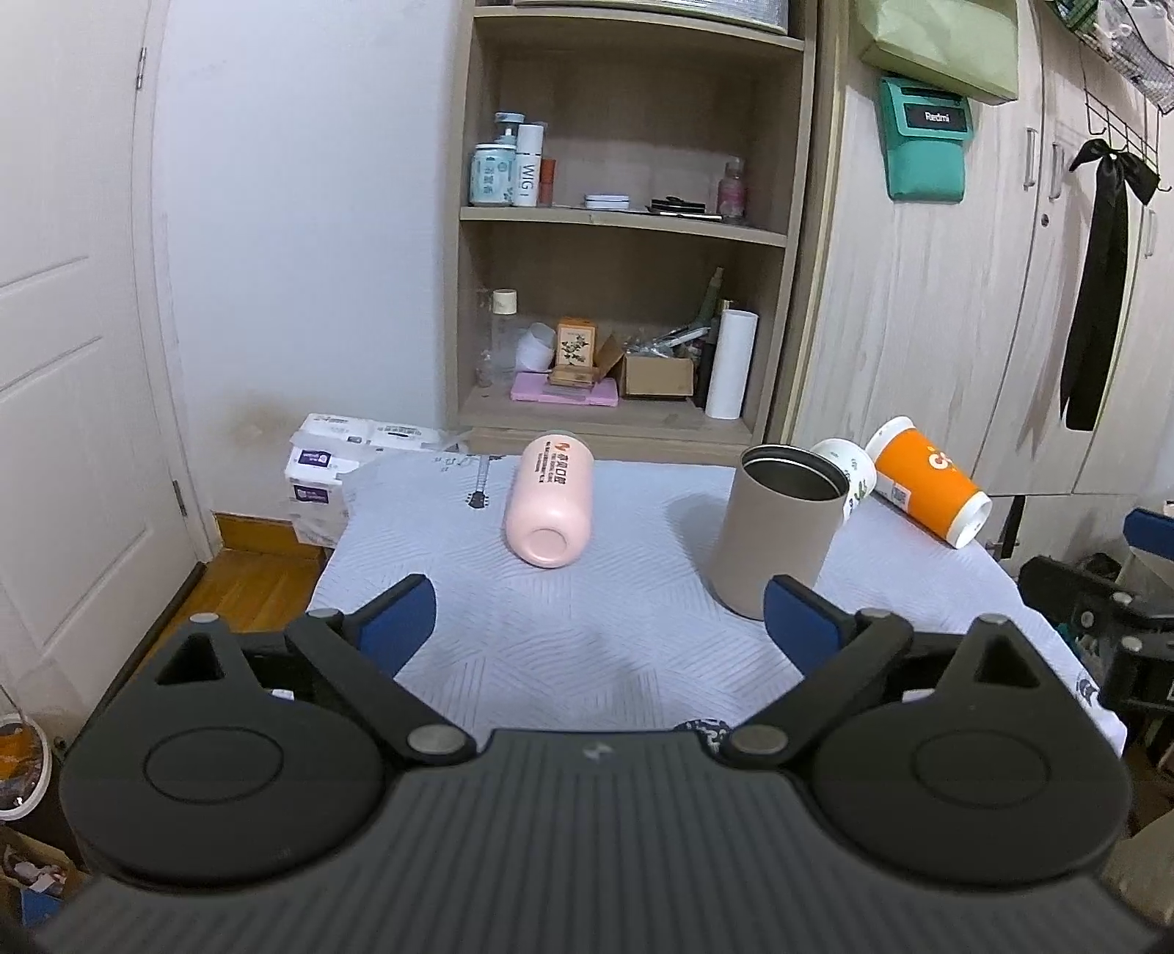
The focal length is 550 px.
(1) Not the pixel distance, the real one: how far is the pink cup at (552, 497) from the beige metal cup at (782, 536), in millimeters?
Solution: About 153mm.
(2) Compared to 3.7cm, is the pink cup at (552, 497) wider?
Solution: Yes.
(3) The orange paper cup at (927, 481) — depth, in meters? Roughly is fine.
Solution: About 0.45m.
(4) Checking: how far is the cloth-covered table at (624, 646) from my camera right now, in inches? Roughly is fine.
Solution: About 13in.
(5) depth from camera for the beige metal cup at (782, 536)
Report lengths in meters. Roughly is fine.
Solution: About 0.32m.
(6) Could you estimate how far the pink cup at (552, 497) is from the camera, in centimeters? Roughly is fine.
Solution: About 37cm.
